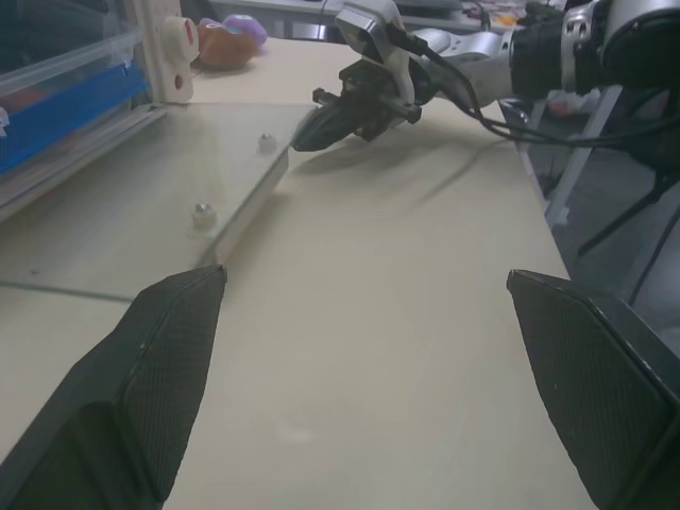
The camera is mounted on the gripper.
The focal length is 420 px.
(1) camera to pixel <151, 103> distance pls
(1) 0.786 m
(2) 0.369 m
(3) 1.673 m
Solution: (2) 0.369 m
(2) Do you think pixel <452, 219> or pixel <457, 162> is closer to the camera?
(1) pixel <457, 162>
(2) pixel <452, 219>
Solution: (2) pixel <452, 219>
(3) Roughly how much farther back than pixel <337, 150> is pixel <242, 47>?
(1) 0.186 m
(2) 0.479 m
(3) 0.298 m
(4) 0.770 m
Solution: (1) 0.186 m
